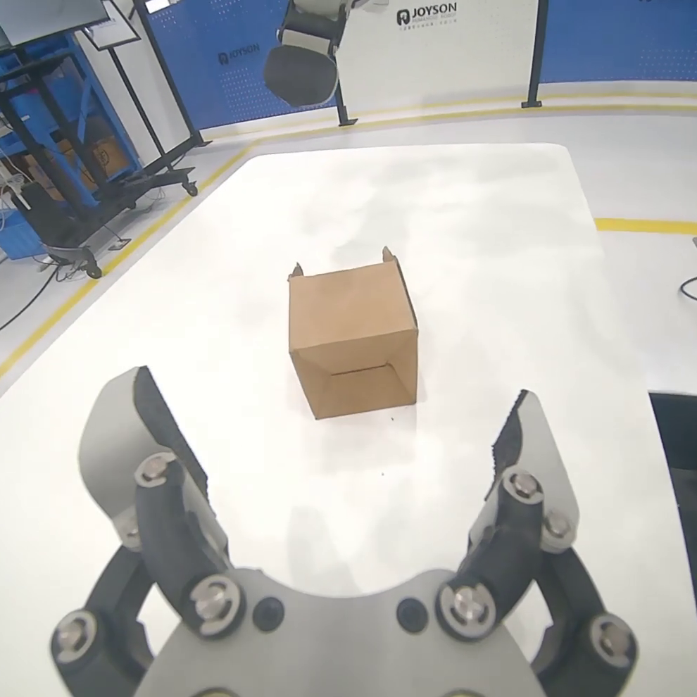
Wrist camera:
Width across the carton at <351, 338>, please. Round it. 8 cm
